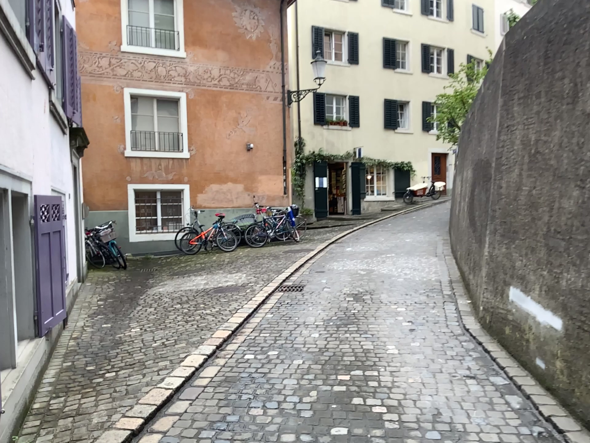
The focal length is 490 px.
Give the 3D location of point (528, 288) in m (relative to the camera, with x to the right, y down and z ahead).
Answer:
(1.87, 0.52, 3.86)

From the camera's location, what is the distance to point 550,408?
3041 mm

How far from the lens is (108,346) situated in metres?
4.55

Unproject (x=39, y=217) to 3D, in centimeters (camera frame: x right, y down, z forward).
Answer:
(-193, -4, 376)

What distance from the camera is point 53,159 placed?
176 inches

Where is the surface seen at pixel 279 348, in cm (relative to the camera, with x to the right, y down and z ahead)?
(-10, 110, 427)

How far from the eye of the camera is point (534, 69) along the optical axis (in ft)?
13.4

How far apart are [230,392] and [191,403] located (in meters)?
0.30

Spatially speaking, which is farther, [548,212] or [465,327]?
[465,327]

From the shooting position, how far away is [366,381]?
11.6 ft

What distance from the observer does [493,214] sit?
4.89 metres

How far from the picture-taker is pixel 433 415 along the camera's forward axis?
2.98m

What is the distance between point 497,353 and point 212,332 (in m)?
2.56

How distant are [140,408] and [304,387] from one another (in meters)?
1.10

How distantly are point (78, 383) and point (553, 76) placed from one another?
4204 mm

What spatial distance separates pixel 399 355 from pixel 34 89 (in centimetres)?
358

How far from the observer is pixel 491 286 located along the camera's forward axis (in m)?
4.72

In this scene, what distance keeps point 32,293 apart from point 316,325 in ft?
8.47

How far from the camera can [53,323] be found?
398cm
